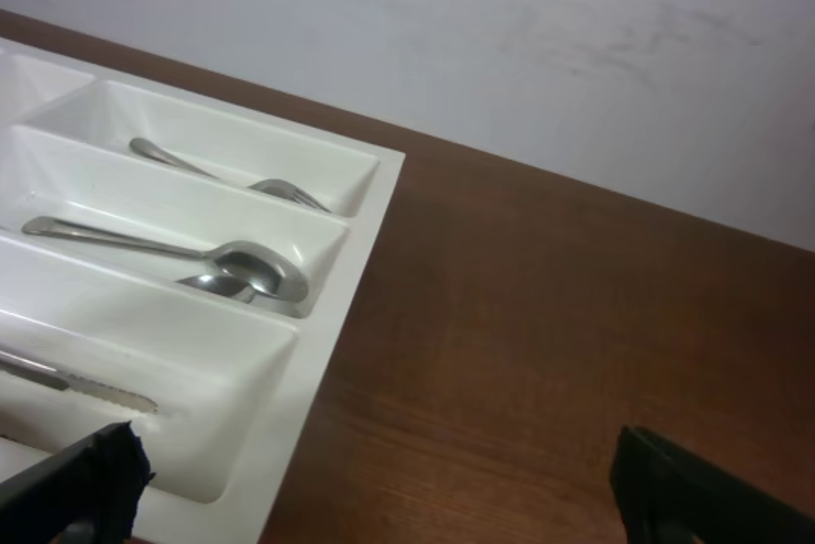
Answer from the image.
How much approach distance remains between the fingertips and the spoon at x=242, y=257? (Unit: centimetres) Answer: ~23.2 centimetres
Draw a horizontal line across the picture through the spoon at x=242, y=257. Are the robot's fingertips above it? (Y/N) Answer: N
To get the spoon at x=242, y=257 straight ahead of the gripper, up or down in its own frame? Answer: down
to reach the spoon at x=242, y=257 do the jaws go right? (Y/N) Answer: N
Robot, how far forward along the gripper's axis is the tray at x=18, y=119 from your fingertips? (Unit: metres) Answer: ~0.282 metres
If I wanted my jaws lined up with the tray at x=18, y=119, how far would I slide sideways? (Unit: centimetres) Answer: left: 25.2 centimetres
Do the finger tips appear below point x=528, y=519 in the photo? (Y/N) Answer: N
